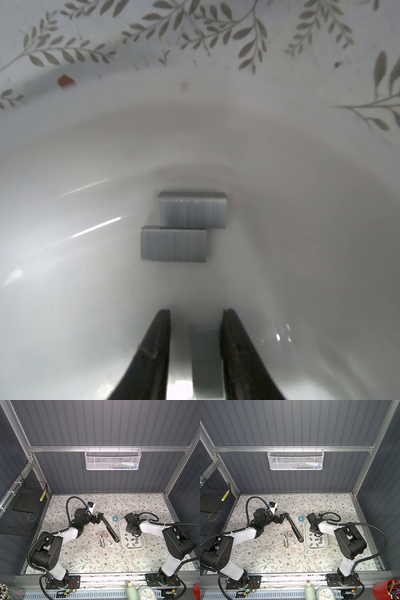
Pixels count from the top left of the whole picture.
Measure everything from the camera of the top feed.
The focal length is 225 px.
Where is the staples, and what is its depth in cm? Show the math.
Location: (191, 211)
Edges: (158, 209), (227, 211)
Apparent size = √((227 − 158)² + (211 − 209)²) = 69 px
True size ≈ 2.8 cm
Depth = focal length × true size ÷ apparent size = 225 × 2.8 ÷ 69 = 9.1 cm
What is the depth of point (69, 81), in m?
0.10
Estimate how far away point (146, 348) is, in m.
0.07
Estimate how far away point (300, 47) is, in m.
0.10
